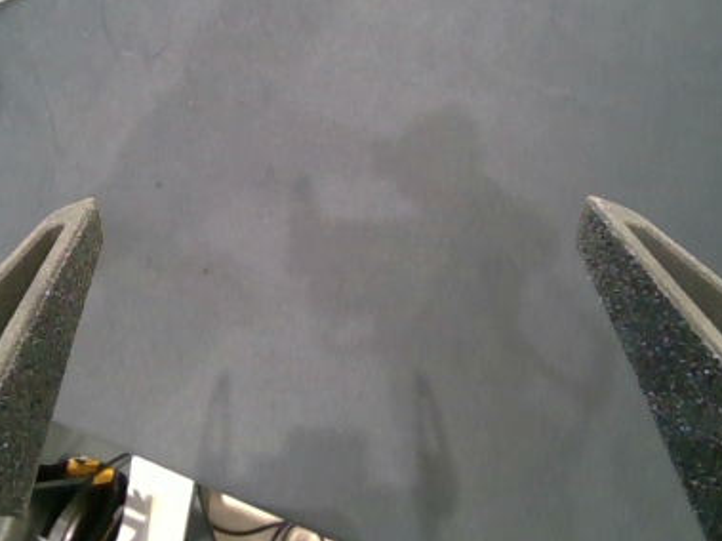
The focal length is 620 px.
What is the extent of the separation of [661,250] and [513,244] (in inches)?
9.55

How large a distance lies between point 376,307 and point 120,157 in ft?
0.563

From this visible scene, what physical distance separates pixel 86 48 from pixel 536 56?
10.76 inches

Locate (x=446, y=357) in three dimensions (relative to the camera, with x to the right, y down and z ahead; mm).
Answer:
(44, 46, 338)

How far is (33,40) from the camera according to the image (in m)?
0.357

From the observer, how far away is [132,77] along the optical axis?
1.172 ft

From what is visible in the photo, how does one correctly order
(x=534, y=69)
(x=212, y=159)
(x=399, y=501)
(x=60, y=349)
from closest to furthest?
1. (x=60, y=349)
2. (x=399, y=501)
3. (x=212, y=159)
4. (x=534, y=69)

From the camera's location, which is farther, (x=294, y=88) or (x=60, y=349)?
(x=294, y=88)

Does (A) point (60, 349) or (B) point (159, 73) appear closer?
(A) point (60, 349)

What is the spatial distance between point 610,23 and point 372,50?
0.145 meters

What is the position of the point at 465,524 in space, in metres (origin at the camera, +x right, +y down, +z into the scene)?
(0.051, 0.127, 0.322)

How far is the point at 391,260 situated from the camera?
0.347 metres

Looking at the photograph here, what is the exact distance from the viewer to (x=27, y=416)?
0.086 meters

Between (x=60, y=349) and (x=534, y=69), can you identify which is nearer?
(x=60, y=349)

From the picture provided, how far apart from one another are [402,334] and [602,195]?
0.139 metres

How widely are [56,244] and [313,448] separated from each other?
0.242m

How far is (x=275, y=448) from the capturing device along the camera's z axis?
32.1 cm

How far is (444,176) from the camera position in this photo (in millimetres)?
359

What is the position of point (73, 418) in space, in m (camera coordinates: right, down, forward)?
(-0.154, 0.079, 0.316)

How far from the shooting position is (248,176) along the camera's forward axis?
350mm

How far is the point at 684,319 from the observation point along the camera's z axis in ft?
0.321

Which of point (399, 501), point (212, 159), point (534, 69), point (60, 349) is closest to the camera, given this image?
point (60, 349)

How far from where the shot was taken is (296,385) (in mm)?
329
